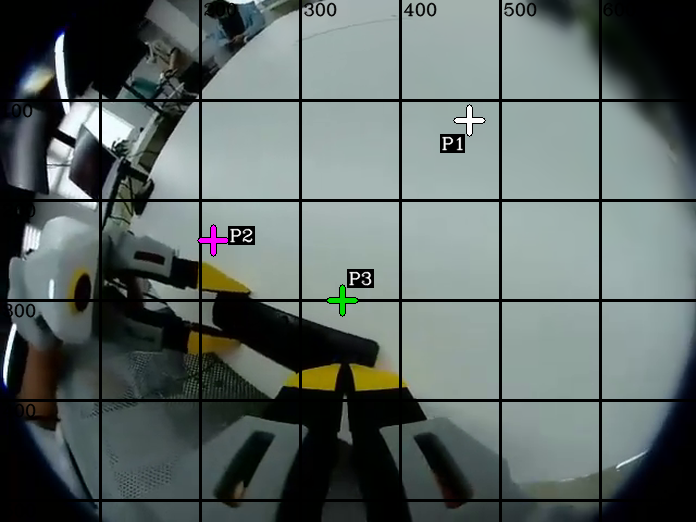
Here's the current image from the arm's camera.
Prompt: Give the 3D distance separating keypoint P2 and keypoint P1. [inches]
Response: About 11.1 inches apart.

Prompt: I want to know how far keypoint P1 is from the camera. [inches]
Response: Estimated at 5.6 inches.

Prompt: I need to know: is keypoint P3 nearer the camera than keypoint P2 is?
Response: yes

